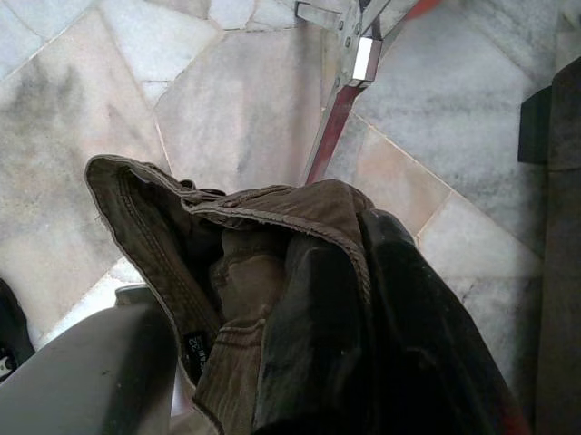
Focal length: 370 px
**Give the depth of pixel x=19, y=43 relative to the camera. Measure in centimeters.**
approximately 55.5 centimeters

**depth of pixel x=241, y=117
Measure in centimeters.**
approximately 61.9 centimeters

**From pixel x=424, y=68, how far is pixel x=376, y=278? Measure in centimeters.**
approximately 75.1 centimeters

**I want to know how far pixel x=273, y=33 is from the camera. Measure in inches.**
approximately 24.5 inches

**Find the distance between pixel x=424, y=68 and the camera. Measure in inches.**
approximately 27.9 inches

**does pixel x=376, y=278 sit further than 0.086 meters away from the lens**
no

